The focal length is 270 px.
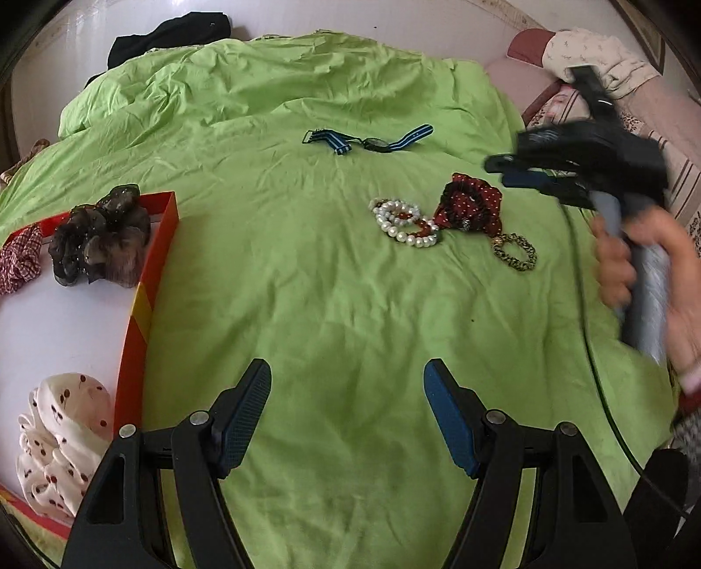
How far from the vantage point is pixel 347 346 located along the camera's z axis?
0.520 ft

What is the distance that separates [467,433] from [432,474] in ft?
0.23

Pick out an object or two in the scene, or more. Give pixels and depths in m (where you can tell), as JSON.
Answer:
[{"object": "blue-striped watch", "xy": [373, 141], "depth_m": 0.385}, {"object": "dark scrunchie", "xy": [99, 238]}, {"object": "red dotted scrunchie", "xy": [471, 205], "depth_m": 0.254}, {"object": "leopard hair tie", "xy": [515, 251]}, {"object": "red-rimmed white tray", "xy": [148, 280], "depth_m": 0.136}, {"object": "pearl bracelet", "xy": [405, 223]}]

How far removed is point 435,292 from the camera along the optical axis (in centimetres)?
20.2

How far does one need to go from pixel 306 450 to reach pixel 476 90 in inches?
25.31

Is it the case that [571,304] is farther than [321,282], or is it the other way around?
[571,304]

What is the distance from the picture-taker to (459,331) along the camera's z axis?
180 mm

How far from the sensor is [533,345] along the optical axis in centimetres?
17.9

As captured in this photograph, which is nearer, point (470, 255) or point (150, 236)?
point (150, 236)

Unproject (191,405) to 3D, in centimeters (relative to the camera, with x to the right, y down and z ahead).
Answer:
(-8.2, 5.9, 11.5)

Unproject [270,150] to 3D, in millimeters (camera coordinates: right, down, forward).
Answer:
(-102, -186, 307)

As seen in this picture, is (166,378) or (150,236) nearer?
(166,378)

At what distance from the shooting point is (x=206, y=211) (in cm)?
21.5

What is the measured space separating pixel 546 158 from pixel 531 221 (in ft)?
0.71

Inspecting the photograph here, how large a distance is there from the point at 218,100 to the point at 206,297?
418 millimetres

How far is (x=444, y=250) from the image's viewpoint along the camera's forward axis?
24.1 centimetres

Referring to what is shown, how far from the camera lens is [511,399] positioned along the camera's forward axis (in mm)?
144

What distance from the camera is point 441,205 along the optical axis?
26.3 centimetres
